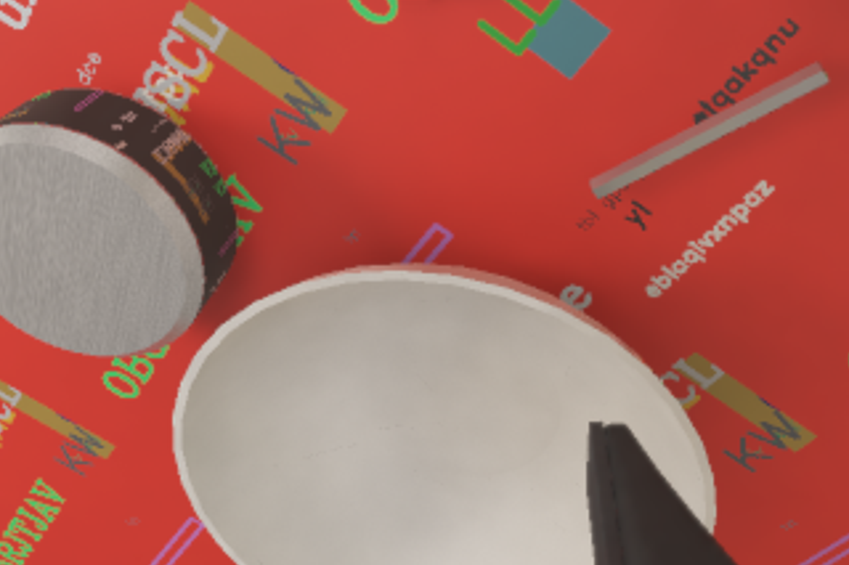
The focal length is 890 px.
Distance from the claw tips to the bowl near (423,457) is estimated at 9.4 inches.
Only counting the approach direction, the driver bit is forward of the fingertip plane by 5.9 inches.
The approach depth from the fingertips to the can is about 5.8 inches.
